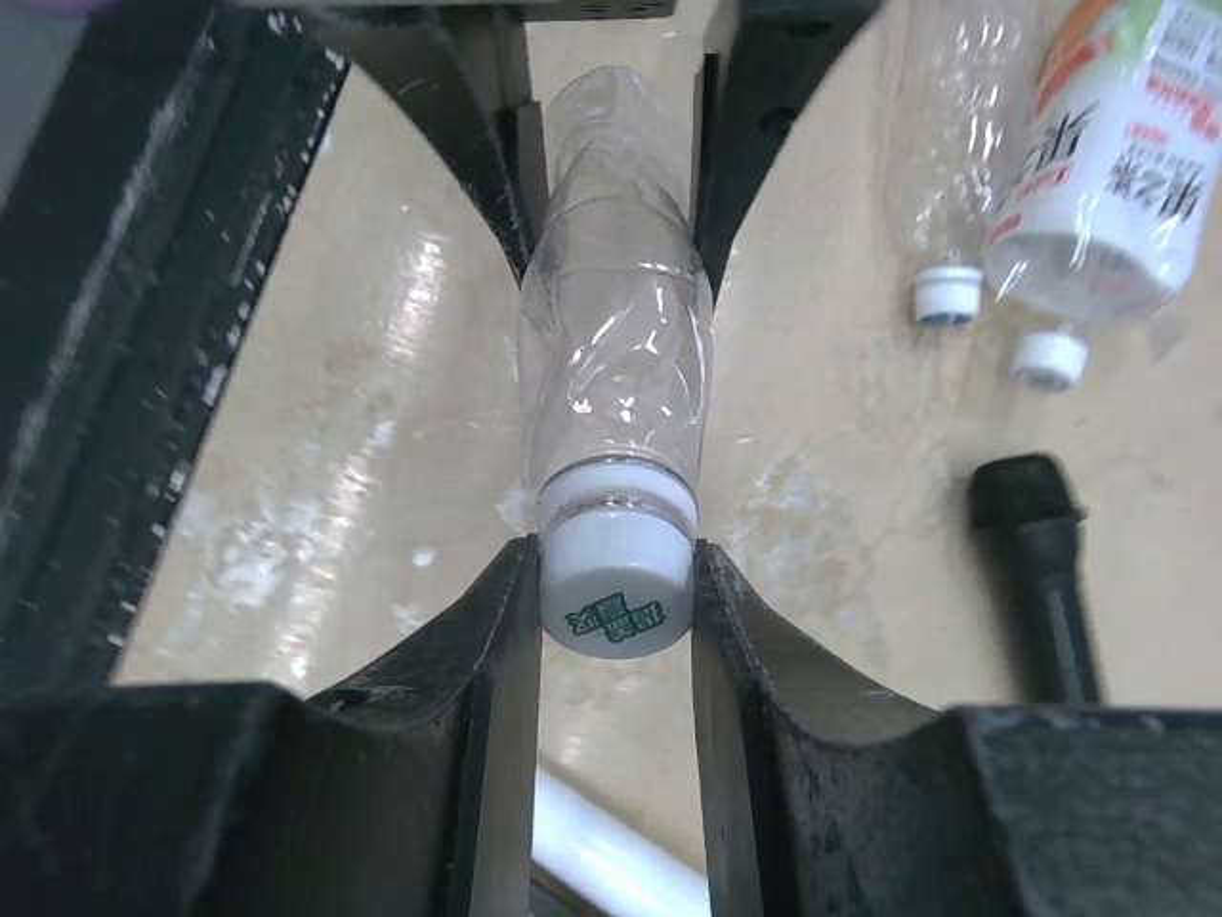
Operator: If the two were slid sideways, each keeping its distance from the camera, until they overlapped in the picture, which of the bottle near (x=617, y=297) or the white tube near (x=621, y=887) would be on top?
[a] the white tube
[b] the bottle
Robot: b
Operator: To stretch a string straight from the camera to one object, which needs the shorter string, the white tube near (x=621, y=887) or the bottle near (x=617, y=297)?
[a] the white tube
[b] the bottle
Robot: b
